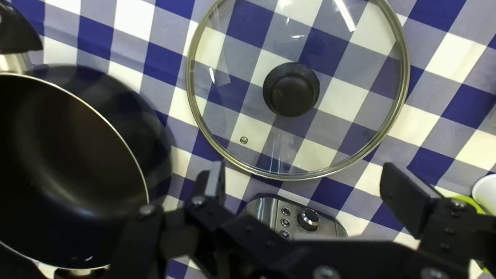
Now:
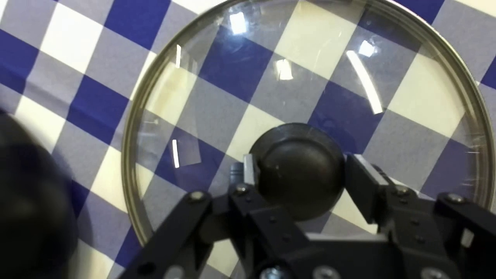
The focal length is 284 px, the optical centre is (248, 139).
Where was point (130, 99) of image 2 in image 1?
[183, 55]
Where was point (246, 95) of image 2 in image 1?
[259, 43]
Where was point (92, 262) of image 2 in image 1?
[178, 155]
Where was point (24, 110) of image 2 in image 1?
[114, 70]
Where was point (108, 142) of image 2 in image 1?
[174, 84]
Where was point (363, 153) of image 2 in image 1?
[335, 72]
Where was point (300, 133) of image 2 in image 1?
[292, 69]
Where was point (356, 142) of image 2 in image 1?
[330, 66]
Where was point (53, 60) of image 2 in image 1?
[125, 34]
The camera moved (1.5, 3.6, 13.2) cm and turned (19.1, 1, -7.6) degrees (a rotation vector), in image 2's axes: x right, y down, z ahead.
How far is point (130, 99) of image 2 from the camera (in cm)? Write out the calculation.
Match in image 1: (183, 55)
Lens distortion: small
Corrected for the turn = (183, 55) rotated by (-19.1, -1, 7.6) degrees = (186, 144)
Disparity in x = 186 − 130 = 56 px
Pixels from centre = 186 − 248 = -62 px
Depth = (focal length × move right − pixels from centre × move ahead) ÷ disparity = (284 × 1.5 − (-62) × 13.2) ÷ 56 = (426 − (-818.4)) ÷ 56 = 1244.4 ÷ 56 = 22.2 cm
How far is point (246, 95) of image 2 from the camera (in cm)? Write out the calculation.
Match in image 1: (259, 43)
Lens distortion: small
Corrected for the turn = (259, 43) rotated by (-19.1, -1, 7.6) degrees = (259, 143)
Disparity in y = 143 − 95 = 48 px
Pixels from centre = 143 − 139 = 4 px
Depth = (focal length × move down − pixels from centre × move ahead) ÷ disparity = (284 × 3.6 − 4 × 13.2) ÷ 48 = (1022.4 − 52.8) ÷ 48 = 969.6 ÷ 48 = 20.2 cm
